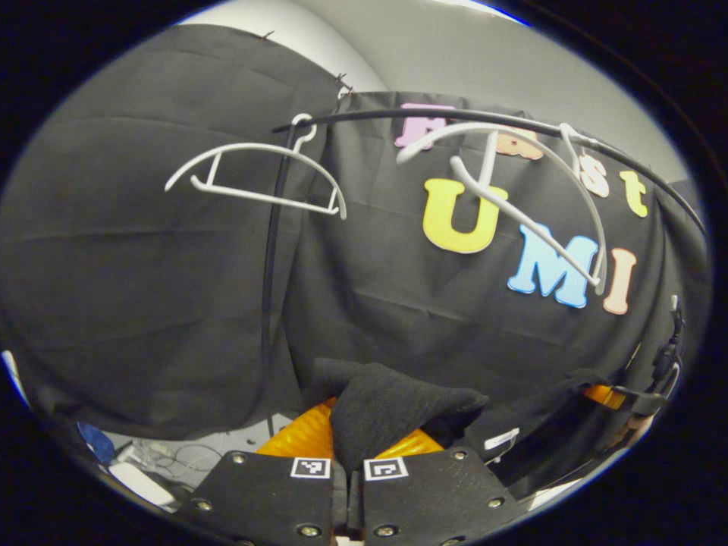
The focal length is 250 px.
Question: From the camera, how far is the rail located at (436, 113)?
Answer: ~25.9 cm.

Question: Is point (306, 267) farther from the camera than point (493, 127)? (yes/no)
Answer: Yes.

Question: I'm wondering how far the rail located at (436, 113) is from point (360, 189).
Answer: ~80.0 cm.

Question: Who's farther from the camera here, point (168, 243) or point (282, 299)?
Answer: Point (282, 299).

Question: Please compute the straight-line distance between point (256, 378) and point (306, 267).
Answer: ~66.8 cm.

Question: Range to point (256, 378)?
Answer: ~98.3 cm.

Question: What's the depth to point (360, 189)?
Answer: ~103.1 cm.

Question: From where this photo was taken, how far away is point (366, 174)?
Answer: ~106.3 cm.

